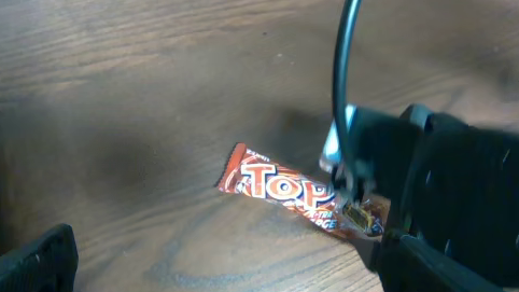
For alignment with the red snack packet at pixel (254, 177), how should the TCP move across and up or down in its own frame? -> Right by 0.025 metres; down by 0.130 metres
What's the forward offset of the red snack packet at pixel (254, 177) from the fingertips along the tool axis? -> Approximately 0.221 metres
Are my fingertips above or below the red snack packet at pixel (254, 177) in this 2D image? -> Below
